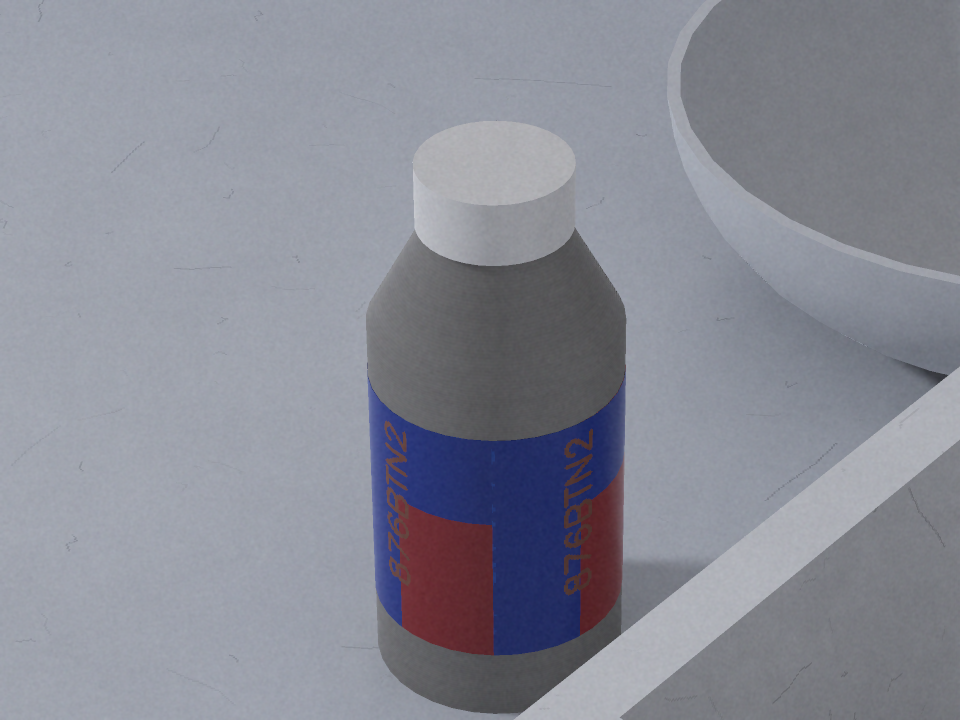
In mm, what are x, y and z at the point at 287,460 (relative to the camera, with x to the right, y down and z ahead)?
(-42, 22, 714)

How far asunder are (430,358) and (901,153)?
0.769 ft

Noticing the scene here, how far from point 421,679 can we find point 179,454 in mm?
98

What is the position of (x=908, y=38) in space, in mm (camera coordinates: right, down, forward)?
(106, -80, 811)

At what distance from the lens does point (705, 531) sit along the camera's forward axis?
0.692m

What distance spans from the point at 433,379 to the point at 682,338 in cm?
15.9

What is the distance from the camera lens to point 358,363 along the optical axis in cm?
74.5

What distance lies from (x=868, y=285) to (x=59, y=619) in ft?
0.597

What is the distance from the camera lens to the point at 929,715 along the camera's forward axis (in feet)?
1.788

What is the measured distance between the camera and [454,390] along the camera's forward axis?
1.973ft

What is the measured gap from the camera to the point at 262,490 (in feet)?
2.315

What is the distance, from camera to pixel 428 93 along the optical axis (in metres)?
0.845

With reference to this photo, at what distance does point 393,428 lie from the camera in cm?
61.6

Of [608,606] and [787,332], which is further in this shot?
[787,332]

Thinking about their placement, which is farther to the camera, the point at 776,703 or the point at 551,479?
the point at 551,479

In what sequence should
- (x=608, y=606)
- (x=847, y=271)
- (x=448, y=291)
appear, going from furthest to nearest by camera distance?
1. (x=847, y=271)
2. (x=608, y=606)
3. (x=448, y=291)

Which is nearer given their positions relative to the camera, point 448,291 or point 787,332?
point 448,291

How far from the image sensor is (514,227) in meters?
0.592

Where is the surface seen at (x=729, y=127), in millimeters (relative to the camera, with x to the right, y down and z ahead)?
(59, -55, 775)

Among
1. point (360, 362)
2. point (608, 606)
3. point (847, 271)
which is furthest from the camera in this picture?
point (360, 362)

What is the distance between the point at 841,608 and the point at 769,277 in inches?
8.60

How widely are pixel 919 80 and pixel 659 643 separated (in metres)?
0.363

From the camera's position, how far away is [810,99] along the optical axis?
798 mm
